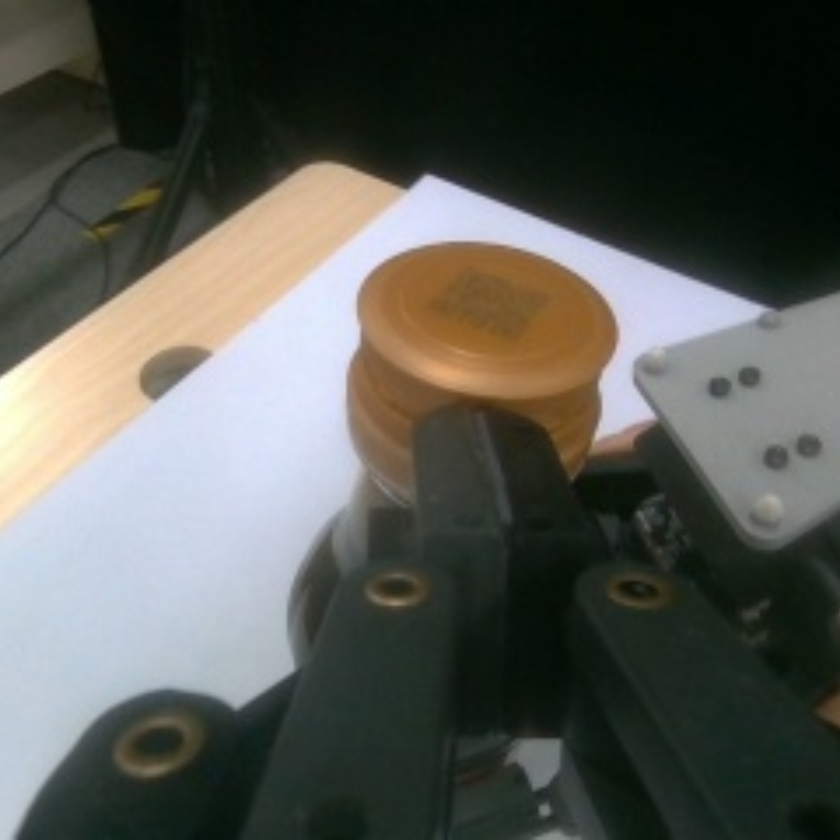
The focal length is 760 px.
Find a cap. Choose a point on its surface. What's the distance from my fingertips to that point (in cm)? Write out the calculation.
Where the fingertips would meet: pixel (464, 470), depth ≈ 11.4 cm
Cap: pixel (488, 323), depth ≈ 11.2 cm
Forward = object depth - fingertip depth = 11.2 - 11.4 = -0.2 cm
Right of the fingertips ≈ 0.3 cm
Down from the fingertips ≈ -2.2 cm
Straight-line distance = √(forward² + right² + down²) = √((-0.2)² + 0.3² + (-2.2)²) = 2.2 cm
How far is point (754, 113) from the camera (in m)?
0.808
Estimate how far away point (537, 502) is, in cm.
8.4
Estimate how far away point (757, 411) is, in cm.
16.1
